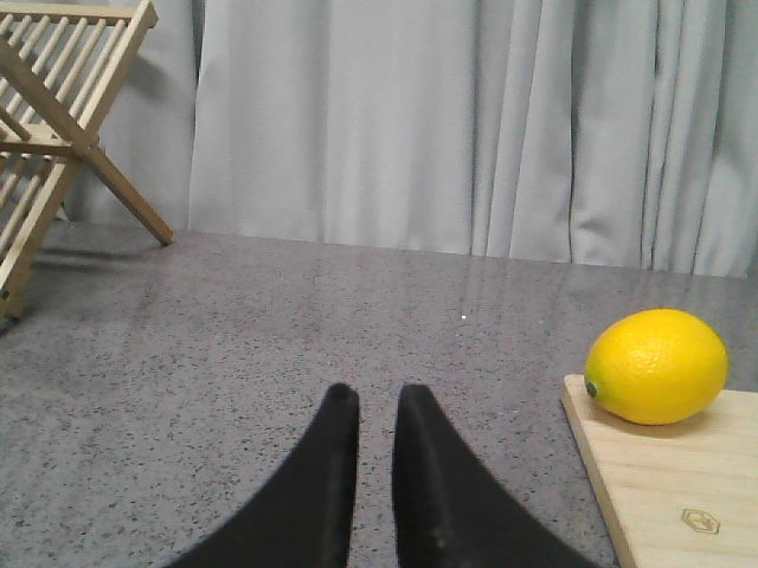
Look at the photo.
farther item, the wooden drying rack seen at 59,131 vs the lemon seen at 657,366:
the wooden drying rack
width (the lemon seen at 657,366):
0.08 m
